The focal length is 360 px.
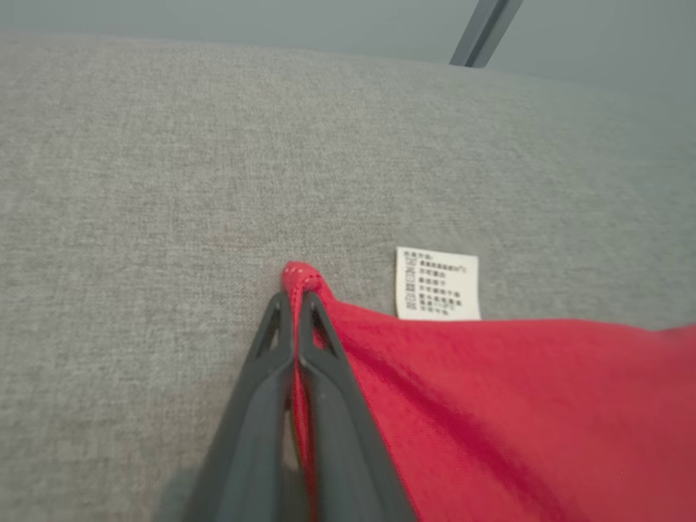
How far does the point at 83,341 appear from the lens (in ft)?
0.259

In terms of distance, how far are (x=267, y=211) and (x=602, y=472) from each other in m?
0.116

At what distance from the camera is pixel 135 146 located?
0.408 ft

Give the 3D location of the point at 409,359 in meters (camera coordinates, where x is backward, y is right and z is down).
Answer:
(-0.097, 0.017, 0.026)

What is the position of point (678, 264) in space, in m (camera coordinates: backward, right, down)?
(-0.155, 0.133, 0.002)

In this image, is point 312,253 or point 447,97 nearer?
point 312,253

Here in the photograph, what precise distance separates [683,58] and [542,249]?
2.487 ft

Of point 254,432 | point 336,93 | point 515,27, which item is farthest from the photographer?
point 515,27

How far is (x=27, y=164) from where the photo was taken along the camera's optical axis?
0.353ft

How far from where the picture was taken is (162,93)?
0.489 ft

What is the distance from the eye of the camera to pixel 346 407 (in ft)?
0.218

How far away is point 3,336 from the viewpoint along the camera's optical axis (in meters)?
0.075

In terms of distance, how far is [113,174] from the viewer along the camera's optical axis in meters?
0.113

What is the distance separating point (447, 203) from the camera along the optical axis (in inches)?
5.64

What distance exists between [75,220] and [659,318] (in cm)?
19.6

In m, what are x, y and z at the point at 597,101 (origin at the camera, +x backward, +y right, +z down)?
(-0.253, 0.164, -0.106)

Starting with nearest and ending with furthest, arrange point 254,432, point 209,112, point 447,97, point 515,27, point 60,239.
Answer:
point 254,432 < point 60,239 < point 209,112 < point 447,97 < point 515,27

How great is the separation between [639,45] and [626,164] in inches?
22.51

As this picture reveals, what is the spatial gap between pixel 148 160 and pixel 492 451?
13.8 cm

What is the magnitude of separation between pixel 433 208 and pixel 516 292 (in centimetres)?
4.1

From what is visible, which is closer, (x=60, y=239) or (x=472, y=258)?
(x=60, y=239)

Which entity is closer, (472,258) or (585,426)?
(585,426)

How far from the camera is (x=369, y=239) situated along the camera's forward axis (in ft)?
0.401
